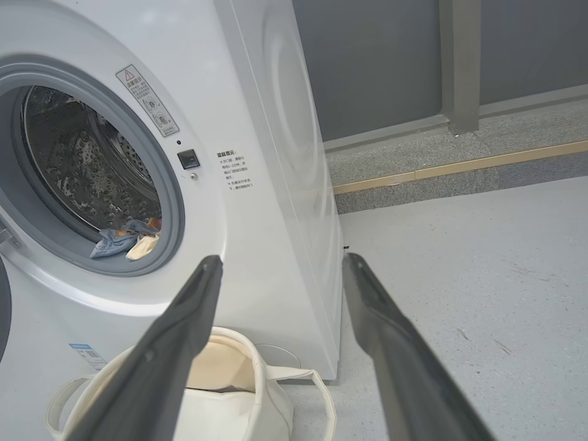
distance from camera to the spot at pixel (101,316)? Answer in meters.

0.559 m

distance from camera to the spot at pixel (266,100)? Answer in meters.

0.359 m

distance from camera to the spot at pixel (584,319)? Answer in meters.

0.556 m

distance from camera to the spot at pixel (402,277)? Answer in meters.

0.768 m

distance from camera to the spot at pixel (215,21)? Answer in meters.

0.272 m

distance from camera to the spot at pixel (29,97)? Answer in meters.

0.454 m

